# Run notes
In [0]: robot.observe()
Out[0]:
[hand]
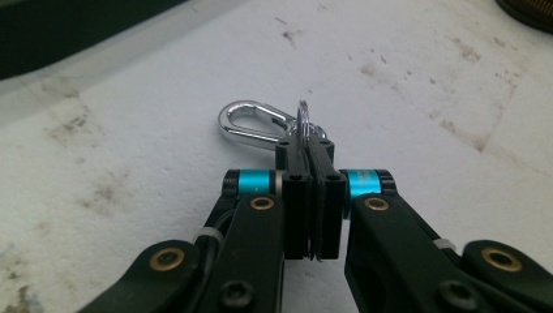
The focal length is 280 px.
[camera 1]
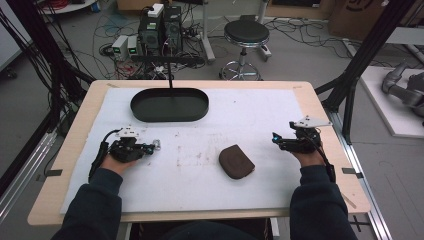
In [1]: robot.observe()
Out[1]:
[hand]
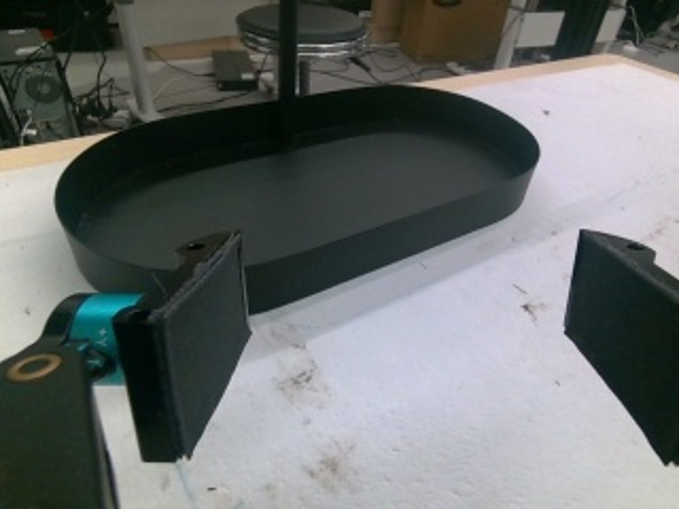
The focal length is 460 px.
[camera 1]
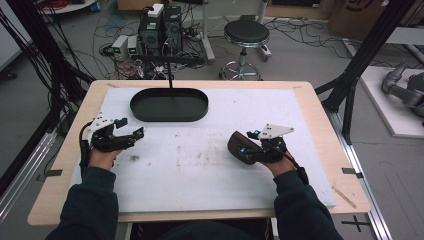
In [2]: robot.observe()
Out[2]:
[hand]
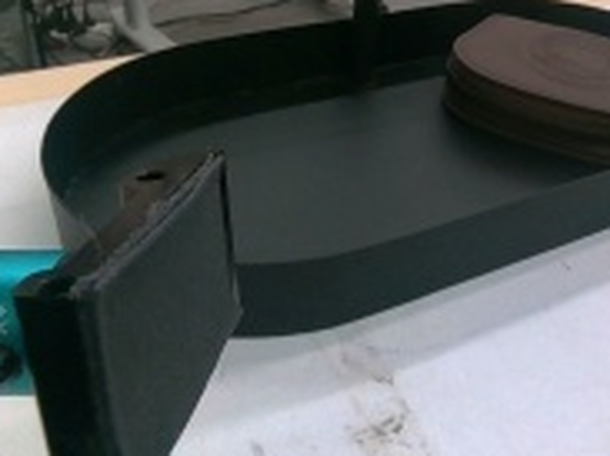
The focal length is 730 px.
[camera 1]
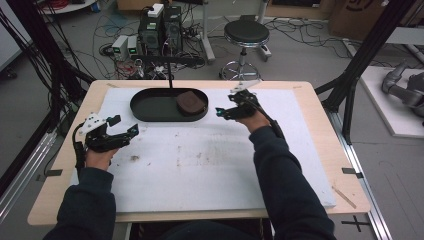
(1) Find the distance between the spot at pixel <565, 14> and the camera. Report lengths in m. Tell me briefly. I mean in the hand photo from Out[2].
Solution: The spot at pixel <565, 14> has a depth from the camera of 0.369 m.
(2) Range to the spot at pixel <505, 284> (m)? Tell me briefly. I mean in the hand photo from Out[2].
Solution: In camera coordinates, the spot at pixel <505, 284> has a depth of 0.245 m.
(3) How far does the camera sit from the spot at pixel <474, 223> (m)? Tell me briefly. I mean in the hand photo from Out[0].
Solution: The spot at pixel <474, 223> appears at a camera distance of 0.121 m.
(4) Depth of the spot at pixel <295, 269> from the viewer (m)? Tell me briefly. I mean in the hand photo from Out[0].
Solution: The spot at pixel <295, 269> is at a depth of 0.103 m.
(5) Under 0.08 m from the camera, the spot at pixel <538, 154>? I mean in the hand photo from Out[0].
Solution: No
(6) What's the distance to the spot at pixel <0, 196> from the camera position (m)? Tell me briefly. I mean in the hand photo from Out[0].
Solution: The spot at pixel <0, 196> lies at roughly 0.104 m from the camera.
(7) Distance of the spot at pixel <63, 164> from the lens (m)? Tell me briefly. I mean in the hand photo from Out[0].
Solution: The spot at pixel <63, 164> has a depth from the camera of 0.113 m.
